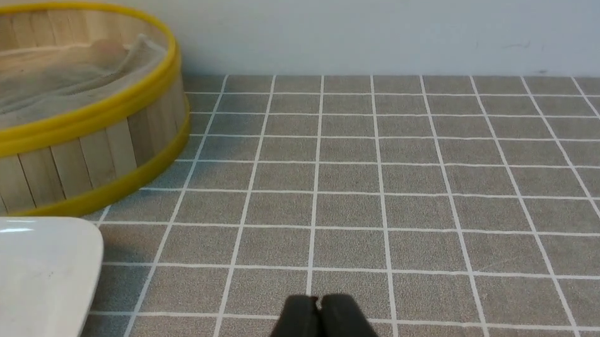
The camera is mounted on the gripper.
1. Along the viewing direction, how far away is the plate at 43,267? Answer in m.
Roughly 0.341 meters from the viewpoint.
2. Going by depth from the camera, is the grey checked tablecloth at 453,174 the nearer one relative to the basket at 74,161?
no
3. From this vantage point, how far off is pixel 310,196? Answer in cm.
41.4 centimeters, roughly.
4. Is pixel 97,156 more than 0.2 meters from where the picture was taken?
yes
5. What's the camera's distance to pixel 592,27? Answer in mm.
It's about 552 millimeters away.
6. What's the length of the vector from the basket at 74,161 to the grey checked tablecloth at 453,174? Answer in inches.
roughly 10.7 inches
